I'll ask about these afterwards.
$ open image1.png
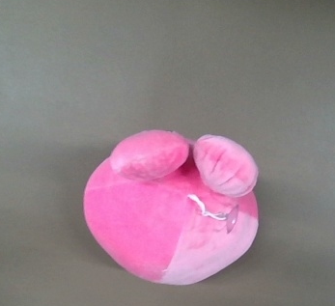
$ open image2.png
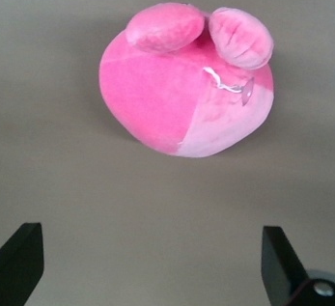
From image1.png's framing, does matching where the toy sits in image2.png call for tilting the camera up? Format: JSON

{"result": "no"}

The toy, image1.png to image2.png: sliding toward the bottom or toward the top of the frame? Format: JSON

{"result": "toward the top"}

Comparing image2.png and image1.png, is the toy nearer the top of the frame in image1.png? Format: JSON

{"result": "no"}

